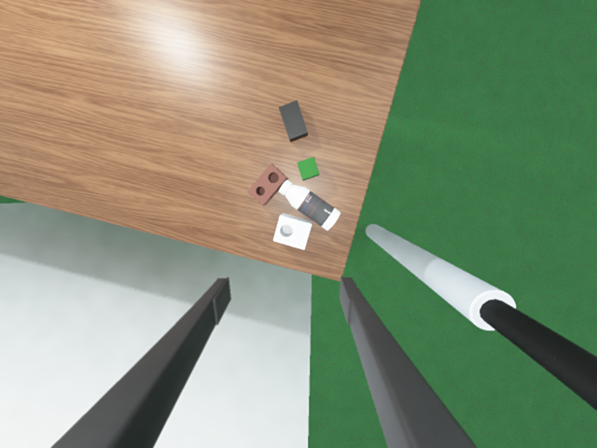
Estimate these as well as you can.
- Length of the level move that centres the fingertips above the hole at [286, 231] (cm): 3.6
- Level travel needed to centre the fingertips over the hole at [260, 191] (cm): 10.9
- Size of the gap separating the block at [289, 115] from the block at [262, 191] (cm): 5.7
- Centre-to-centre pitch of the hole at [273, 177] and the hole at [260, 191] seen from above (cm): 3.7
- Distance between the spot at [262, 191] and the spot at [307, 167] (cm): 11.1
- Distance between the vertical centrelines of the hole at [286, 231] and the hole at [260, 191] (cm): 9.4
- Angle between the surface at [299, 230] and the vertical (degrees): 90
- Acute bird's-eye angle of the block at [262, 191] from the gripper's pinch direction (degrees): 48
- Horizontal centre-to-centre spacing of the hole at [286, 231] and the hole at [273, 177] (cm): 10.7
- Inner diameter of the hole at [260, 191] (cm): 1.8
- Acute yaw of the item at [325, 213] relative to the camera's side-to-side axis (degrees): 35
